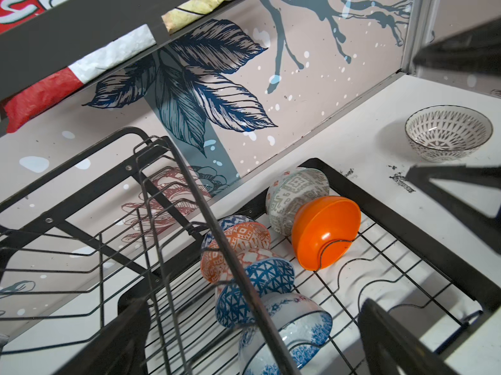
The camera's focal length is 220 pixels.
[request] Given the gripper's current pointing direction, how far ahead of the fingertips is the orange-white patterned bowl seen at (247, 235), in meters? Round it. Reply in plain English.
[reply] Along the tool axis, the orange-white patterned bowl seen at (247, 235) sits beyond the tool tip by 0.18m.
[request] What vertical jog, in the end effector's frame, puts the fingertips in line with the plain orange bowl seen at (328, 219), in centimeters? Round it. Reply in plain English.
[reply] For the arm to point straight at the plain orange bowl seen at (328, 219), its up/down shift in the end effector's frame is 9cm down.
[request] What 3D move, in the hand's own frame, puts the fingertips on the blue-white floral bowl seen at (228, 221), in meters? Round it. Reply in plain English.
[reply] Using the gripper's own axes, the move from the fingertips to the blue-white floral bowl seen at (228, 221) is 0.03m to the left, 0.10m down and 0.20m forward.
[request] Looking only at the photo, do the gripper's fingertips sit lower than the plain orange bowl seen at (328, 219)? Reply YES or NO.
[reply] YES.
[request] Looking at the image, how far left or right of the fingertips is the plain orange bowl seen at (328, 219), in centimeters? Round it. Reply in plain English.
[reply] The left-right offset of the plain orange bowl seen at (328, 219) with respect to the end effector is 11cm to the right.
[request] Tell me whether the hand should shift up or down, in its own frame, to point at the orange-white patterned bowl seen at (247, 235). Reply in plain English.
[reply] In the end effector's frame, pointing straight at the orange-white patterned bowl seen at (247, 235) requires the gripper to move down.
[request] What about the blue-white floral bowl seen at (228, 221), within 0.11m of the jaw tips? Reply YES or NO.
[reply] NO
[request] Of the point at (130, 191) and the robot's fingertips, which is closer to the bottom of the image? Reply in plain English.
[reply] The robot's fingertips are nearer the bottom of the image than the point at (130, 191).
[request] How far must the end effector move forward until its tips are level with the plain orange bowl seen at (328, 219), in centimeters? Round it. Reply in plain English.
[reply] The approach-axis offset between the TCP and the plain orange bowl seen at (328, 219) is 19cm.
